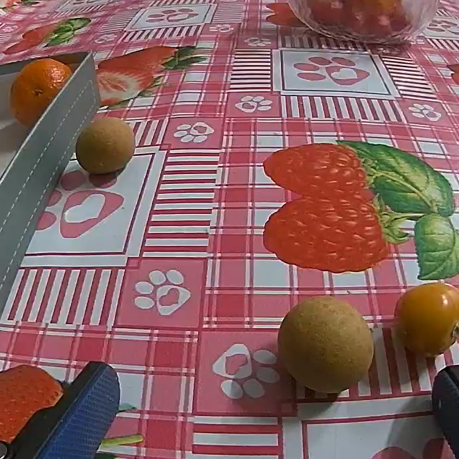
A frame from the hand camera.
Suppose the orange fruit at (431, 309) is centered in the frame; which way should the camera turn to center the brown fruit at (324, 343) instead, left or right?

left

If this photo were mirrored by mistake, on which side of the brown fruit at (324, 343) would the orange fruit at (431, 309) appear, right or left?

left

